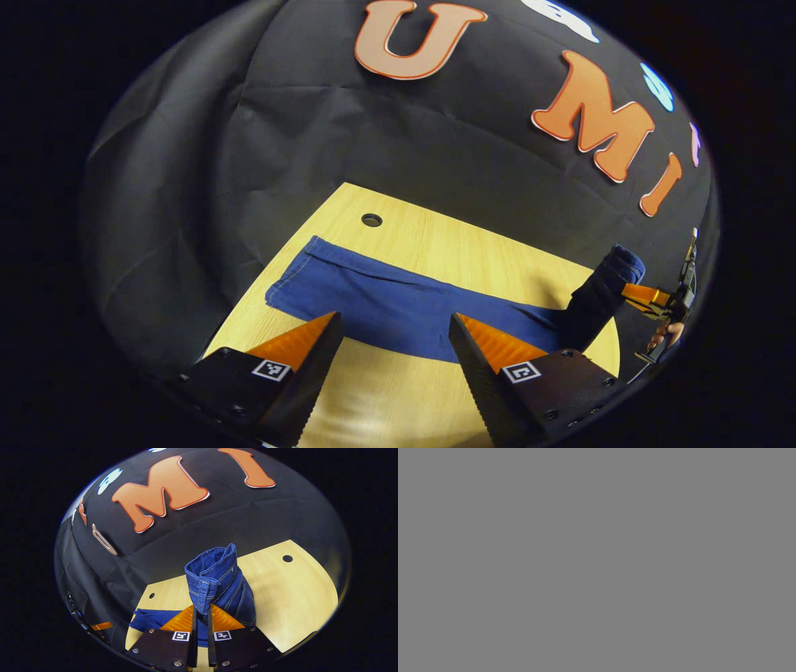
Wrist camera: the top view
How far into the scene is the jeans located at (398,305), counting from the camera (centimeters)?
Its depth is about 36.1 cm.
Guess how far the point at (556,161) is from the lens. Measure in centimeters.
About 42.3 cm from the camera.
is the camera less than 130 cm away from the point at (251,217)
Yes
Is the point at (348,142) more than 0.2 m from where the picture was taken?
Yes
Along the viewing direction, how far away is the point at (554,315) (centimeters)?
Close to 40.6 cm.
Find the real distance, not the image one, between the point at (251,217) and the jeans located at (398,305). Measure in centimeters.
That's roughly 51.2 cm.
